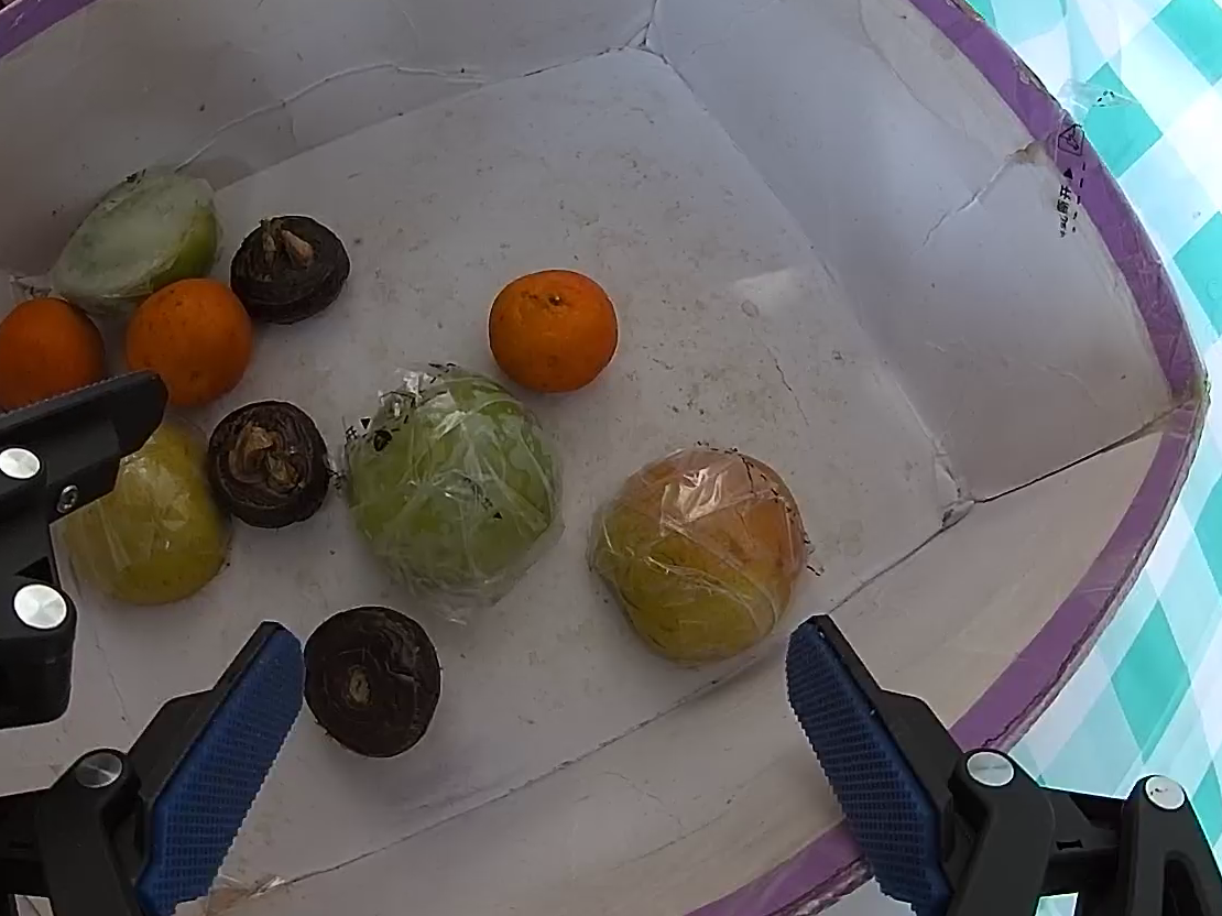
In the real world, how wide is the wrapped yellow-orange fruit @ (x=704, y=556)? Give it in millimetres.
60 millimetres
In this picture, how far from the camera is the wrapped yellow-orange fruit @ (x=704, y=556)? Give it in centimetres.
17.6 centimetres
